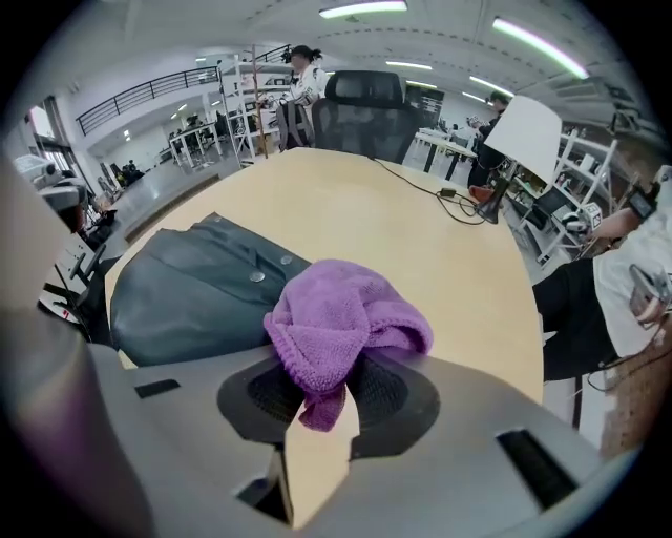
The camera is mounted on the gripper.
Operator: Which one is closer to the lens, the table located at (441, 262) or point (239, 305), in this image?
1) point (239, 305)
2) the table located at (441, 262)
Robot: 1)
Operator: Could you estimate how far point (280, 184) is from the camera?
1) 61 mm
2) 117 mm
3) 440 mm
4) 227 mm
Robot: 3)
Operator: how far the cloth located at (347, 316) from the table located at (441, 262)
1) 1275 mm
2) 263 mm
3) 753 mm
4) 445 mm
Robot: 2)
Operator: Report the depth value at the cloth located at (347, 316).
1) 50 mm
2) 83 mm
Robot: 2)
